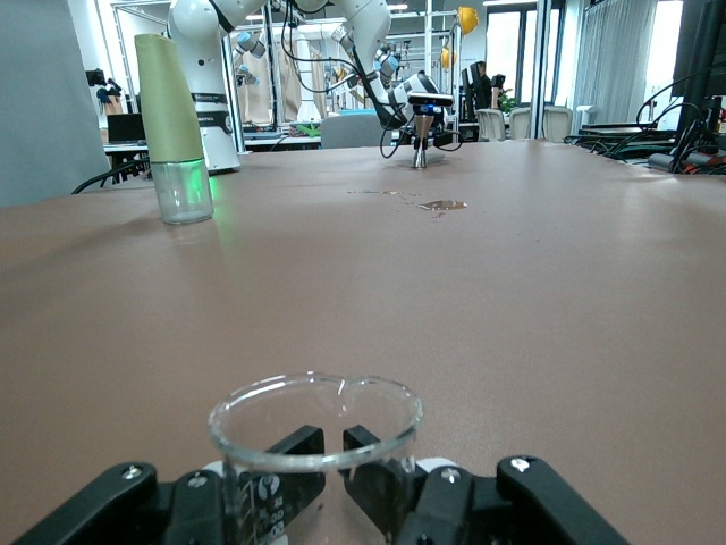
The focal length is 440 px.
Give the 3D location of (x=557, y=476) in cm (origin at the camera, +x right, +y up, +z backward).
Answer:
(4.3, -4.5, -9.8)

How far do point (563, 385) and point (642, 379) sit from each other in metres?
0.04

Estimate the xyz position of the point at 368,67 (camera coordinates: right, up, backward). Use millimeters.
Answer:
(6, 503, -1065)

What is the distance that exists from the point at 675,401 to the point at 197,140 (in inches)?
23.56

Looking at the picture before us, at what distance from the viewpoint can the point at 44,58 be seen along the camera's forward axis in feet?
5.10

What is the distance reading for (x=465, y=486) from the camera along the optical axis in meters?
0.11

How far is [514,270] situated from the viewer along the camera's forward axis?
0.38 m

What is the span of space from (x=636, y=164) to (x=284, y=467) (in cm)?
118.6

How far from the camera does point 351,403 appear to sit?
5.50 inches

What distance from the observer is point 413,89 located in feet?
3.31

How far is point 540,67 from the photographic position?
156.4 centimetres

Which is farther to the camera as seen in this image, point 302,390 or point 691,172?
point 691,172

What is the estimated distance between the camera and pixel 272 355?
26.9 cm

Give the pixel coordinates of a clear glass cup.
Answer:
(314, 426)

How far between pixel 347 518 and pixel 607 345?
0.22 m

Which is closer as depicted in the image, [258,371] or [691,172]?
[258,371]

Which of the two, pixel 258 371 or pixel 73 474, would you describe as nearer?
pixel 73 474

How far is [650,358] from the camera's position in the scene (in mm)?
246
